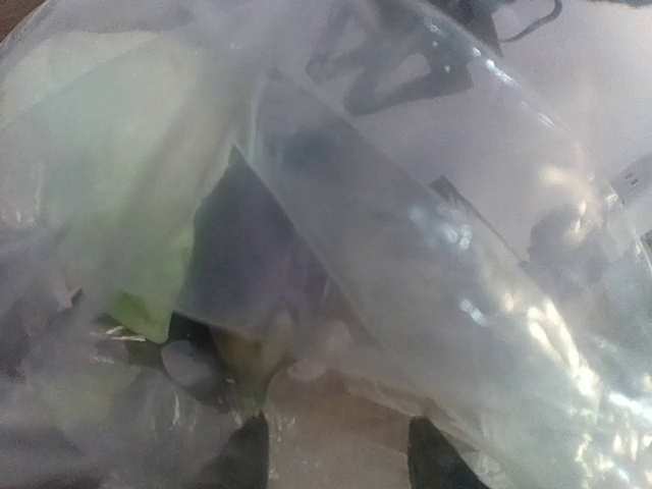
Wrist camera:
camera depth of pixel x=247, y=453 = 7.2 centimetres
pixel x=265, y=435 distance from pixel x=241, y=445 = 1.7 centimetres
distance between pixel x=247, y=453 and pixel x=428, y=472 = 4.4 centimetres
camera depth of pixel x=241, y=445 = 7.3 centimetres
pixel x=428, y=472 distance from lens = 7.0 centimetres
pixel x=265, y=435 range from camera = 8.9 centimetres
